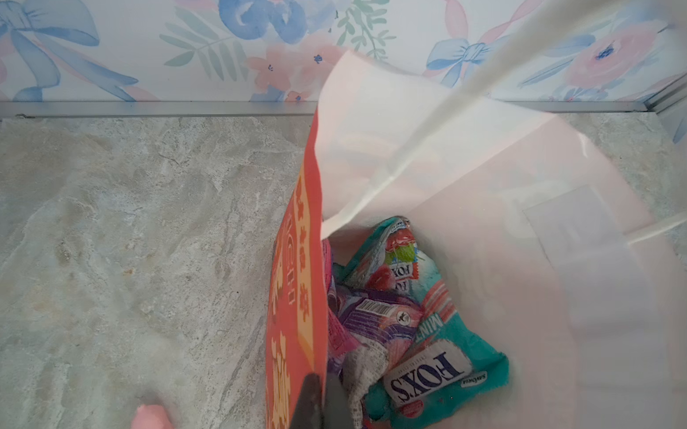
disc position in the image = disc not found
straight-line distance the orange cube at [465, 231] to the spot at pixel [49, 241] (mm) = not visible
further back: the spot at pixel [407, 369] or the paper bag at [298, 268] = spot at pixel [407, 369]
